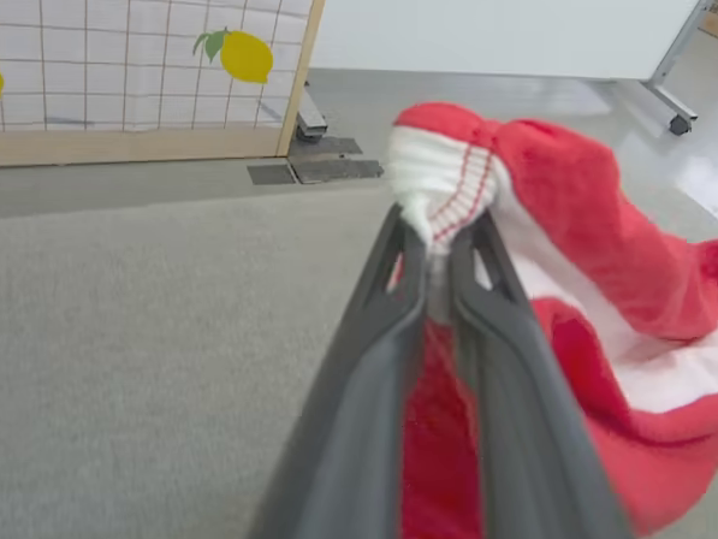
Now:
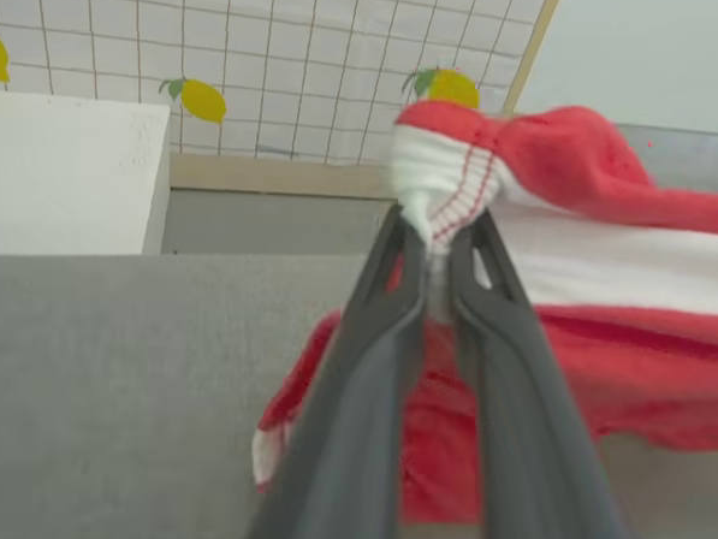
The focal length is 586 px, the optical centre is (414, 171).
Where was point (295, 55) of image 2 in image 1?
[72, 24]
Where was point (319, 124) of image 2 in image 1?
[110, 91]
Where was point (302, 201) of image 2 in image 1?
[107, 169]
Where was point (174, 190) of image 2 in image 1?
out of view
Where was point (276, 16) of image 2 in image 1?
out of view
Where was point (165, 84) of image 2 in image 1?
out of view
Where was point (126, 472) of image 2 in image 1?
out of view
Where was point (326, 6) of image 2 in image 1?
out of view
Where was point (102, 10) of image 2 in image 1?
out of view
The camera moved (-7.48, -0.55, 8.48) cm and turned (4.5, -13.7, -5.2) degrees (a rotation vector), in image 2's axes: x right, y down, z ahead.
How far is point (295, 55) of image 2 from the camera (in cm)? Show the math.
Same point in image 1: (72, 24)
Lens distortion: small
With the camera's turn undone = (72, 24) rotated by (-4.5, 13.7, 5.2) degrees = (254, 63)
Parallax in x = 254 - 295 = -41 px
Pixels from centre = 254 - 414 = -160 px
Depth = (focal length · move right - pixels from centre · move ahead) / parallax = (586 · (-7.48) - (-160) · 8.48) / (-41) = (-4383.28 - (-1356.8)) / (-41) = -3026.48 / (-41) = 73.8 cm
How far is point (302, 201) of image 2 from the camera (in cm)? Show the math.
Same point in image 1: (107, 169)
Lens distortion: small
With the camera's turn undone = (107, 169) rotated by (-4.5, 13.7, 5.2) degrees = (267, 194)
Parallax in x = 267 - 302 = -35 px
Pixels from centre = 267 - 414 = -147 px
Depth = (focal length · move right - pixels from centre · move ahead) / parallax = (586 · (-7.48) - (-147) · 8.48) / (-35) = (-4383.28 - (-1246.56)) / (-35) = -3136.72 / (-35) = 89.6 cm
